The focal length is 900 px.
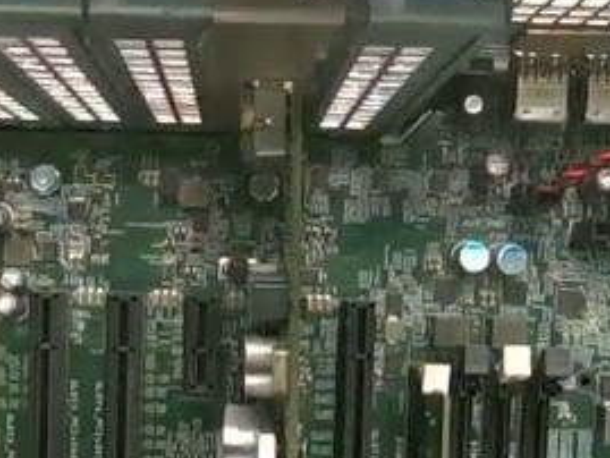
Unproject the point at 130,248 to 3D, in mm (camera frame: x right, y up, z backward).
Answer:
(-47, -5, -236)

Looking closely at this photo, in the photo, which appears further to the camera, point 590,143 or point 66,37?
point 590,143

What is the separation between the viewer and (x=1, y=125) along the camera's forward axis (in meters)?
0.233

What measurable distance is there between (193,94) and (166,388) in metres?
0.085

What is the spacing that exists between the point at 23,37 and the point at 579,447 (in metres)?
0.178

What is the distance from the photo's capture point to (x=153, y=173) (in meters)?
0.238

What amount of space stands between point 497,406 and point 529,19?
0.320 feet

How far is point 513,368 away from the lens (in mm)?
224

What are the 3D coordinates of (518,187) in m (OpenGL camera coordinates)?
(0.056, 0.011, -0.244)

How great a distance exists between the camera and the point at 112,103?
20.0cm

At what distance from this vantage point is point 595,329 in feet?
0.800

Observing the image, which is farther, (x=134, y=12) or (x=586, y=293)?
(x=586, y=293)

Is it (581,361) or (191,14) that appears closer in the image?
(191,14)

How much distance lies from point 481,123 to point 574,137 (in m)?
0.025

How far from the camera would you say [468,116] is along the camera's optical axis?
241 mm

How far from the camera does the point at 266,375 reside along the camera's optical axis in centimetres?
17.3

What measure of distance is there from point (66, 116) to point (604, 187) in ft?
0.447

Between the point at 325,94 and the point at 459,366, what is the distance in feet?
0.269

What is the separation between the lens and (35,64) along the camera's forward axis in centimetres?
16.3

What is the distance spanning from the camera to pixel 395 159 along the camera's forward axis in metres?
0.243

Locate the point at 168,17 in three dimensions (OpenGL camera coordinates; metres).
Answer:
(-0.020, 0.031, -0.133)
